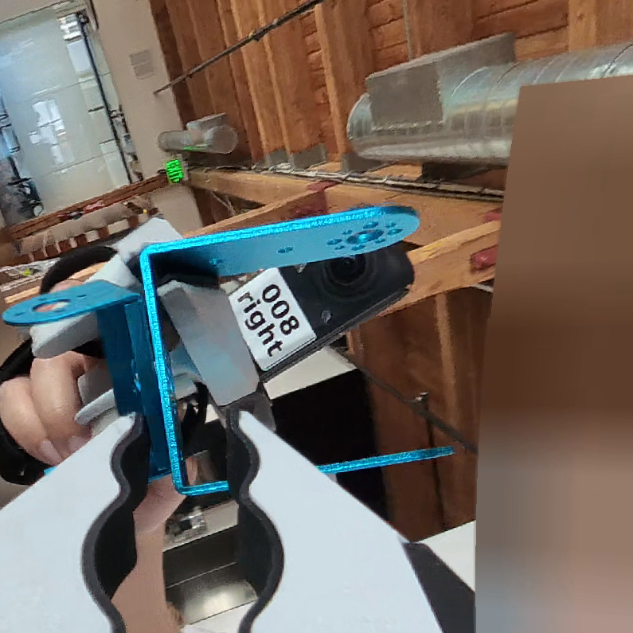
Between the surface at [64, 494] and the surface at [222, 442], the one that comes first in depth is the surface at [64, 494].
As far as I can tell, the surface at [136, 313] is 0.150 meters from the camera.
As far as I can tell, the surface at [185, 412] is 0.237 meters from the camera.
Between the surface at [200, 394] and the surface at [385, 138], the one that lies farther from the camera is the surface at [385, 138].
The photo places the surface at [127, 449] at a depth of 0.111 meters.
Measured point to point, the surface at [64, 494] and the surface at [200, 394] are 0.136 meters apart.
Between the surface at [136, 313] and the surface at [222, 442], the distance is 0.127 meters.
